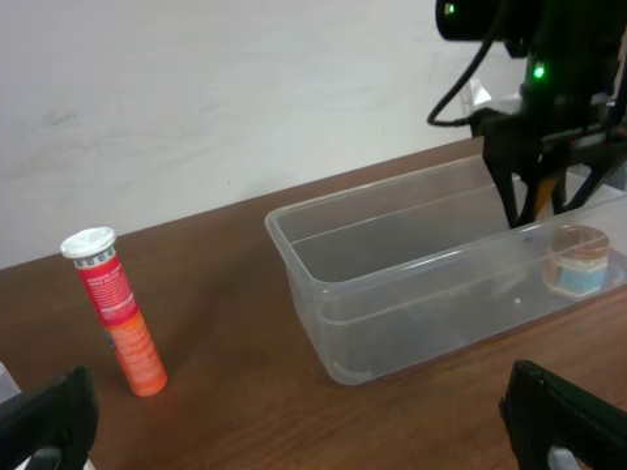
Let me know whether point (1, 42) is farther from the camera than 1 metre.
Answer: no
Let me know whether point (200, 287) is farther from the camera than 0.8 metres.
Answer: no
Let me know whether point (201, 133) is farther from the camera than 0.3 metres.
Answer: yes
Let me know whether point (515, 68) is farther from the camera than 1 metre.
Answer: no
Let me know whether point (251, 182) is farther from the camera than 0.3 metres.
Answer: yes
Let me know whether point (452, 389) is farther from the camera than 0.5 metres.
Answer: no
What depth would a depth sensor at the camera report for point (195, 71), in metres?
Answer: about 0.566 metres
Distance between point (1, 42) and point (515, 68) please
Answer in metres.
Answer: about 0.785 metres
